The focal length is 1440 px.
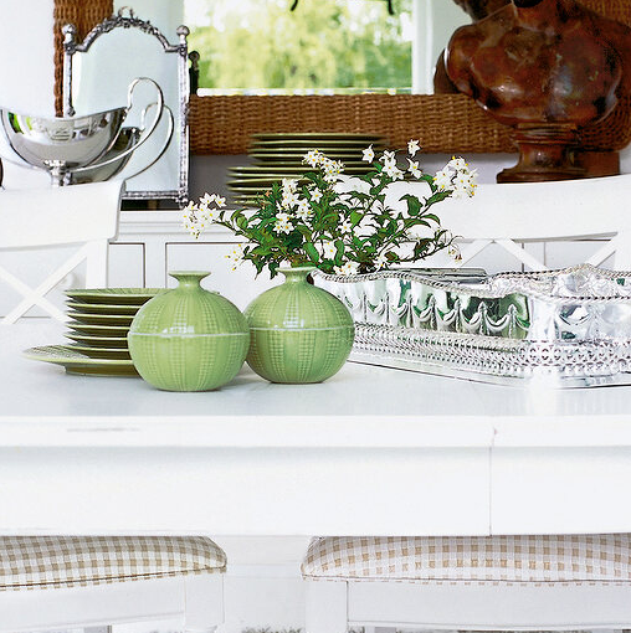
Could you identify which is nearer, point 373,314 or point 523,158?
point 373,314

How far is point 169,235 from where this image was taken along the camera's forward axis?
279cm

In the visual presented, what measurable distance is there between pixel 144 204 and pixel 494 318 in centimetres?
161

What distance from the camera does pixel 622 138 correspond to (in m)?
3.07

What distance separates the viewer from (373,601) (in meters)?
1.83

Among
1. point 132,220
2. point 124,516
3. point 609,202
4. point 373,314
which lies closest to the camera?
point 124,516

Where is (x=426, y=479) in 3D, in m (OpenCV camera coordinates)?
(0.09, 0.14, 1.22)

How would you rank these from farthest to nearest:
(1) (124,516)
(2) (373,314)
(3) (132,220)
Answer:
(3) (132,220) → (2) (373,314) → (1) (124,516)

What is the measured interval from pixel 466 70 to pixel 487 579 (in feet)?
4.69

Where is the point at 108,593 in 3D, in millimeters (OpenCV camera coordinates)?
(-257, 345, 1821)

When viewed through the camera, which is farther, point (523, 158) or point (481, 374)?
point (523, 158)

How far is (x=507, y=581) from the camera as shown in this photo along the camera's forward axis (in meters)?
1.78

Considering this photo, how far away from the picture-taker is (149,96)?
299 cm

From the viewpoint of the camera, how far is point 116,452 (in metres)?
1.23

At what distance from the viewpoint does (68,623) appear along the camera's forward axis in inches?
71.6

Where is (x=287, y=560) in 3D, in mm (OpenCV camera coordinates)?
(-58, 509, 3050)

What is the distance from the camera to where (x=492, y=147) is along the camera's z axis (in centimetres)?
310

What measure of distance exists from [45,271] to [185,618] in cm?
111

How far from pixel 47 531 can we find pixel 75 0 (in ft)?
6.61

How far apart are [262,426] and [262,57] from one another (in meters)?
2.02

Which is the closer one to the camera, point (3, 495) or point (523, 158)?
point (3, 495)

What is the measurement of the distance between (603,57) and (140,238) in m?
0.98

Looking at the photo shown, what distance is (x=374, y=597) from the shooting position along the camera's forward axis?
1.83 meters
